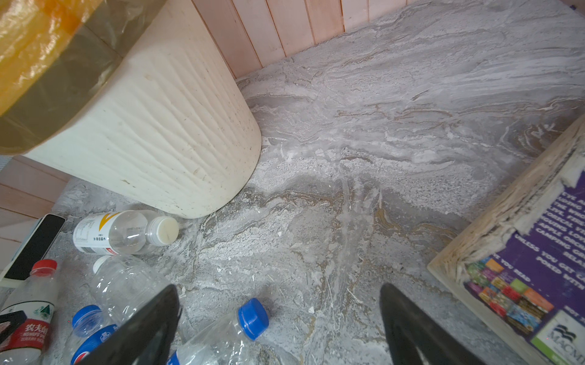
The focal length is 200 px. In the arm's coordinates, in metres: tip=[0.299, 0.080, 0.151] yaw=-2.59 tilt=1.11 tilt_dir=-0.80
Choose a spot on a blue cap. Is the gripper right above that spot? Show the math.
Blue cap: at (253, 316)
Where the gripper would land: (335, 310)
Offset right in the picture ~ -0.071 m
Offset up in the picture ~ -0.003 m
Picture right, in the arm's axes = (cos(yaw), sin(yaw)) = (cos(-2.59), sin(-2.59)) = (-0.852, -0.524)
Picture up, in the arm's axes = (-sin(yaw), cos(yaw)) = (0.524, -0.852)
Move = offset right * picture right + offset up * picture up = -0.071 * (-0.852, -0.524) + (-0.003) * (0.524, -0.852) = (0.059, 0.040) m
New position = tip + move = (0.299, 0.080) + (0.059, 0.040) = (0.358, 0.120) m
Length of the move = sqrt(0.059**2 + 0.040**2) = 0.071 m
Lined up (within 0.02 m)? 0.071 >= 0.02, so no
